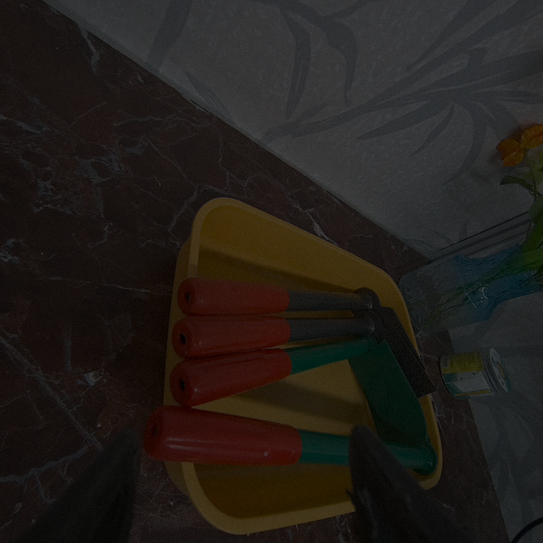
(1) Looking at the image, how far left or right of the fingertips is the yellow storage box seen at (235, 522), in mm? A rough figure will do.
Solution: left by 6 millimetres
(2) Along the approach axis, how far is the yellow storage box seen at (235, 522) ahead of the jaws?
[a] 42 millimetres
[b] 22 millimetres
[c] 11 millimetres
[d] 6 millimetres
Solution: a
